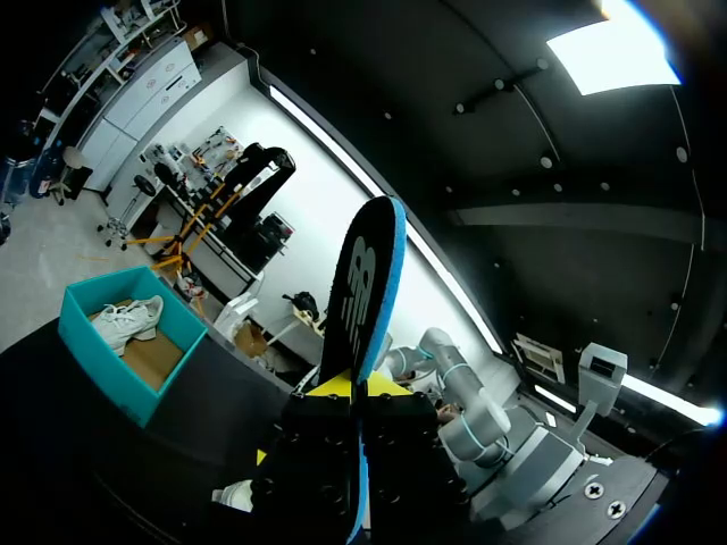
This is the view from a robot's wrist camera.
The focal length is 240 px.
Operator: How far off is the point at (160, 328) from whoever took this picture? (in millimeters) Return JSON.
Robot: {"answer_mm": 556}
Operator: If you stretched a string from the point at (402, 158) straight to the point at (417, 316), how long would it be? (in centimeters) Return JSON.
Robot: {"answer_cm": 237.9}
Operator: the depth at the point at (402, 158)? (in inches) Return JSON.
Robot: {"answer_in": 113.6}
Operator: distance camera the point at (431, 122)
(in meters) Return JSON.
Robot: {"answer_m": 2.235}
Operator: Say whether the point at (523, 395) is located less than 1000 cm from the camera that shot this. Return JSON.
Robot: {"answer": true}
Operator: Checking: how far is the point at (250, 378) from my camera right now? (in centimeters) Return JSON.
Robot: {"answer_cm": 82.6}
